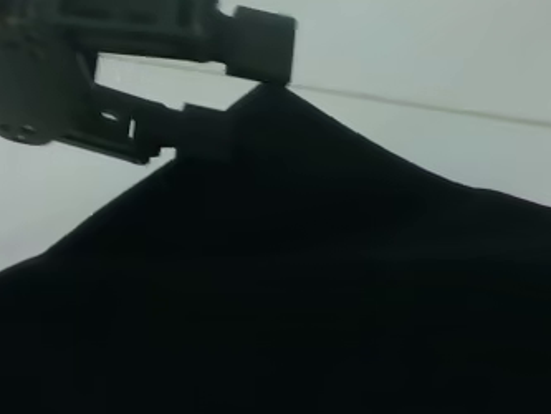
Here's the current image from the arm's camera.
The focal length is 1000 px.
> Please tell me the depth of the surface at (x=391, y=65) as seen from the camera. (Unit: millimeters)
approximately 530 millimeters
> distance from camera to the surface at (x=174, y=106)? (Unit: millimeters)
approximately 540 millimeters
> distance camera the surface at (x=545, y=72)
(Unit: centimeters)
approximately 48.1 centimeters
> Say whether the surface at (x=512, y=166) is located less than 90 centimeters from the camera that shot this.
yes
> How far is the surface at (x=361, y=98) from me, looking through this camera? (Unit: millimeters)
approximately 498 millimeters
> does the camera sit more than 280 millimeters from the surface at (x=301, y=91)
yes
